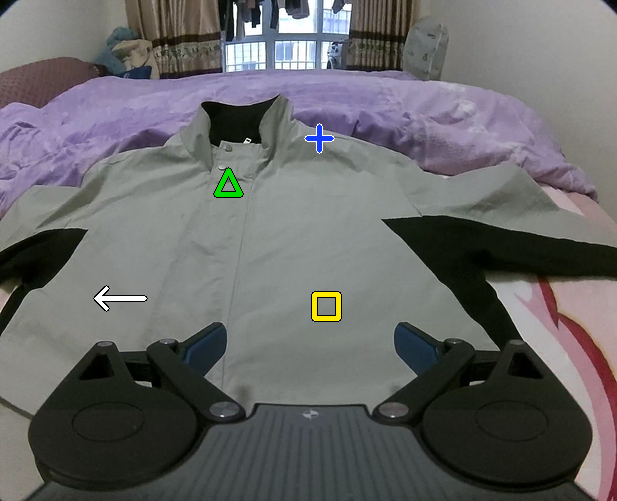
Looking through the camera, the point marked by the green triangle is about 340 mm away.
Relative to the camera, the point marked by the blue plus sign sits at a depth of 375 mm.
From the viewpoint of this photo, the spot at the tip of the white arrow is 181 mm away.
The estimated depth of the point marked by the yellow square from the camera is 210 mm.
